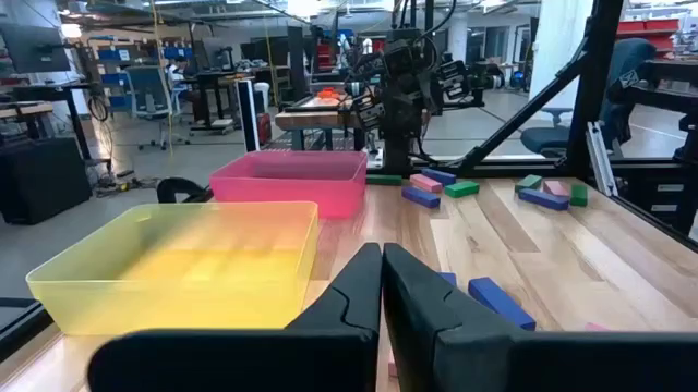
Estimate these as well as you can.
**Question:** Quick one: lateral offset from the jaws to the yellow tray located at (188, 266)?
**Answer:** Left by 8.8 in.

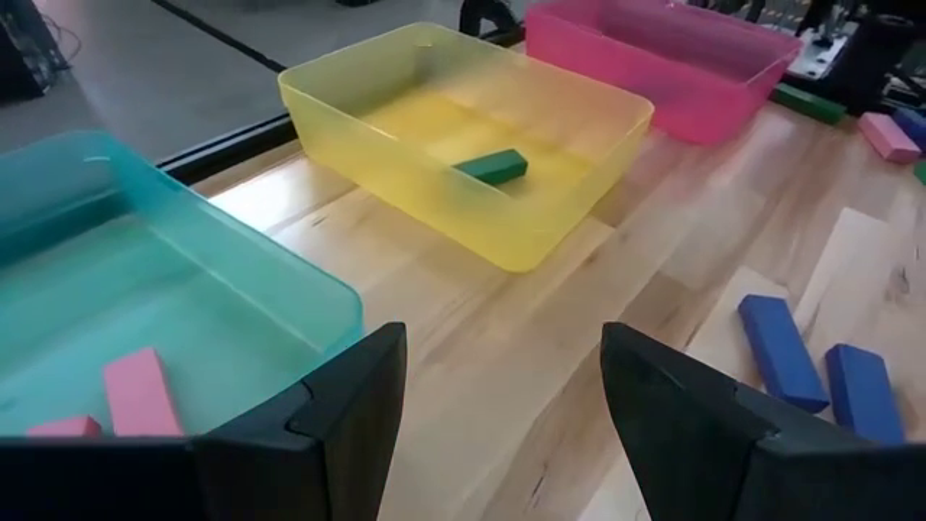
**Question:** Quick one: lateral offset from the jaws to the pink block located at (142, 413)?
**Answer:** Left by 6.6 in.

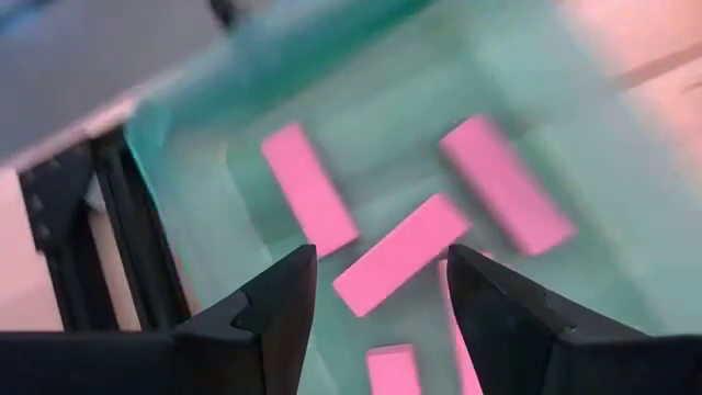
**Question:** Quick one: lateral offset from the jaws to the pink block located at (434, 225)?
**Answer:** Right by 1.3 in.

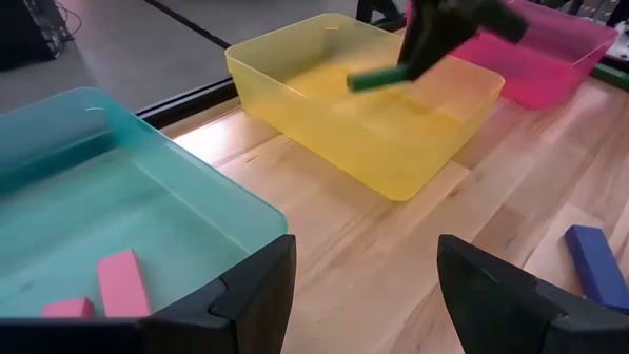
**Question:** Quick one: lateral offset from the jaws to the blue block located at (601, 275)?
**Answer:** Right by 7.4 in.

